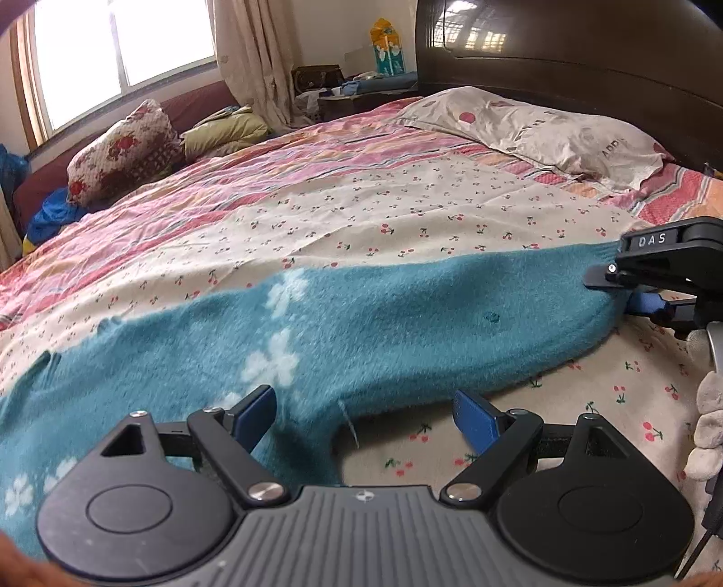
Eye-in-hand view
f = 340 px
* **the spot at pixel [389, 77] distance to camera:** 115.6 centimeters
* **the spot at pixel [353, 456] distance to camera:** 15.8 centimeters
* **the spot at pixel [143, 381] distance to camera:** 20.4 centimeters
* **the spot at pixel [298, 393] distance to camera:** 15.7 centimeters
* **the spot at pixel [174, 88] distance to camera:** 143.1 centimeters
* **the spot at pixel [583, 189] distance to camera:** 40.7 centimeters
